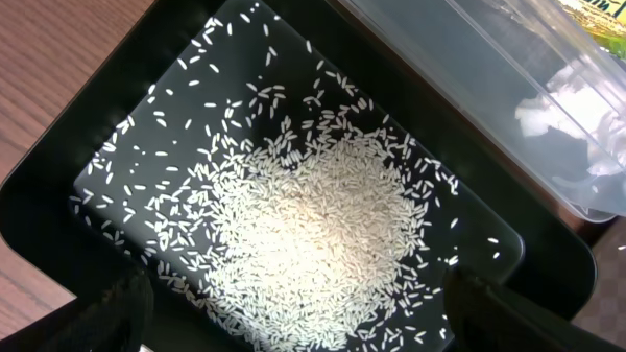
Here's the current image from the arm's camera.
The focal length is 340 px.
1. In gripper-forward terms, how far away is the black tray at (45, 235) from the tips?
~8.2 centimeters.
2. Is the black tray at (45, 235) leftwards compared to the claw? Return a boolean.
True
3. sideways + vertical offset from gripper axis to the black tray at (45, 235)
Left: 14.0 centimeters, down: 4.7 centimeters.
